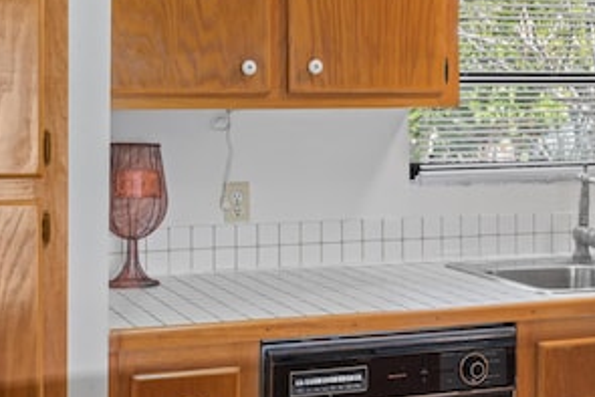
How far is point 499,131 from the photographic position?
138 inches

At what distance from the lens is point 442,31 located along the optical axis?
9.80 feet

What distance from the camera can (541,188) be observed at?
3.51 metres

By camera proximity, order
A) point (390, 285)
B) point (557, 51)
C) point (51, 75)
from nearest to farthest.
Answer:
point (51, 75) < point (390, 285) < point (557, 51)

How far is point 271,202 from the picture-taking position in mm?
3253

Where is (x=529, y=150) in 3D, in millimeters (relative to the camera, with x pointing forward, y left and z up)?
(3546, -701, 145)

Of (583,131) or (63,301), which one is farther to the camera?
(583,131)

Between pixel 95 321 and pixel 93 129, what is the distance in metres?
0.40

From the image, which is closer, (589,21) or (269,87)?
(269,87)

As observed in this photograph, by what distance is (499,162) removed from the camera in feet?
11.5

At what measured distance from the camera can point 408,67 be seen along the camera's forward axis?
2965mm

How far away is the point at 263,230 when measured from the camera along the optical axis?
128 inches

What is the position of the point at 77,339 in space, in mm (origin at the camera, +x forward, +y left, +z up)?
(2498, 448, -287)

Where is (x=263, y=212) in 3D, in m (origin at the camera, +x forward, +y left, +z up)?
(3.25, 0.09, -0.04)

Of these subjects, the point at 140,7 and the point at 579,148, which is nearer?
the point at 140,7

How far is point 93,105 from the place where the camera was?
2.49 metres

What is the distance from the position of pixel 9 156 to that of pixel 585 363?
1.39 metres

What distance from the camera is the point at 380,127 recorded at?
11.0 feet

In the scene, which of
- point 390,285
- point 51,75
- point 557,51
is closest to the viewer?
point 51,75

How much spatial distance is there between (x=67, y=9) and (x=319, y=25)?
0.67 metres

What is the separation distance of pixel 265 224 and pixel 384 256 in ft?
1.17

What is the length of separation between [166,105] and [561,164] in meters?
1.36

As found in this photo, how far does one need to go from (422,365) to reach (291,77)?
0.76 metres
